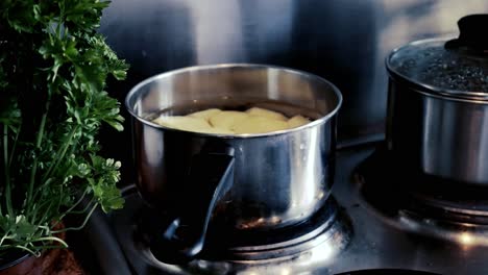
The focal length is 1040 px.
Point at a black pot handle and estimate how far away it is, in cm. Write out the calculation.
Location: (195, 207)
Edges: (167, 263), (226, 150)
Span in the image = sqrt((226 - 167)^2 + (263 - 150)^2) = 127 px
True span ≈ 9.8 cm
Distance = focal length * true span / span in the image = 1040 * 9.8 / 127 = 80.3 cm
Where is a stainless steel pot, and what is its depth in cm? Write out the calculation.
Location: (234, 160)
Edges: (136, 156), (334, 144)
Span in the image = sqrt((334 - 136)^2 + (156 - 144)^2) = 198 px
True span ≈ 16.4 cm
Distance = focal length * true span / span in the image = 1040 * 16.4 / 198 = 86.1 cm
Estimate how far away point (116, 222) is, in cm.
93.7
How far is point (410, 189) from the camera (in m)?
0.973
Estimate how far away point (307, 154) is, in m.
0.853
